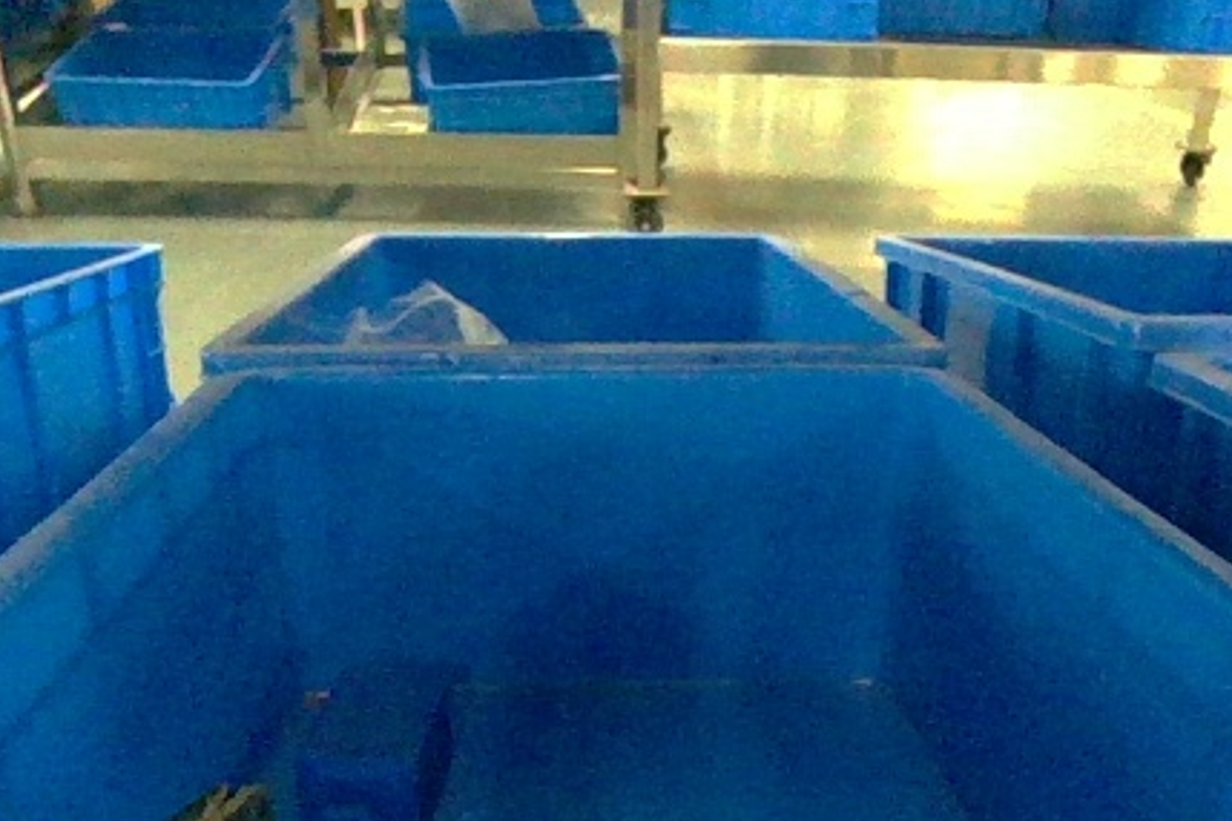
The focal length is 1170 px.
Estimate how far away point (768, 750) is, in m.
0.511
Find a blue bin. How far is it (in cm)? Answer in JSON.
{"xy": [776, 302], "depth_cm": 90.2}
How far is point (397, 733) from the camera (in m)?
0.440
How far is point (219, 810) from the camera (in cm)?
9.2
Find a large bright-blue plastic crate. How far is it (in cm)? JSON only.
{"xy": [24, 368], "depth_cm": 70.5}
